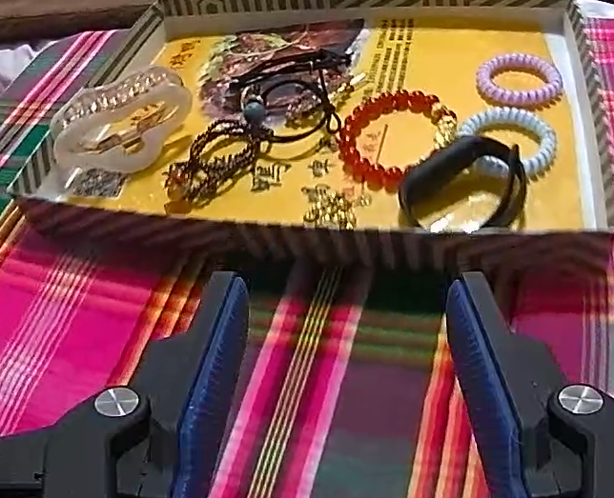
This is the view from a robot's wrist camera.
measured depth of point (226, 115) (millimeters): 370
estimated depth of point (158, 428) (millimeters): 81
depth of point (276, 194) (millimeters): 319
farther from lens, point (7, 375) or point (111, 2): point (111, 2)
point (486, 129) depth from viewpoint (millimeters): 318
depth of point (430, 81) (millimeters): 356
point (226, 115) / point (430, 81) distance (millimeters): 133
point (158, 428) → point (7, 375) length (millimeters): 240
